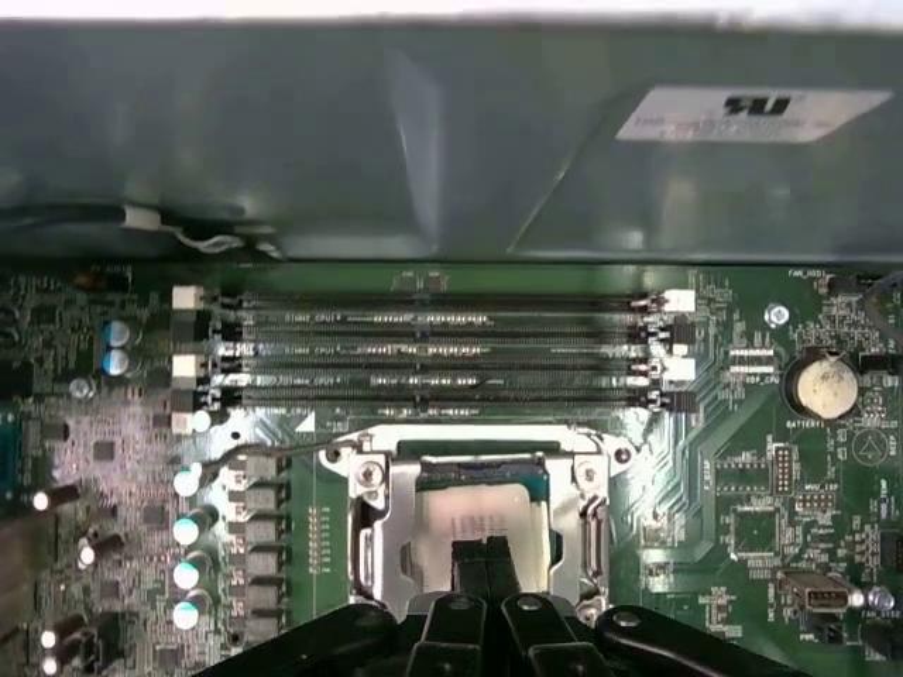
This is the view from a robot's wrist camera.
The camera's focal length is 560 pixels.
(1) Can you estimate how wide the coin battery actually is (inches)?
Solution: roughly 0.9 in
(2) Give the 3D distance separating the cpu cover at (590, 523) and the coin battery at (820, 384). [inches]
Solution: My estimate is 3.4 in.
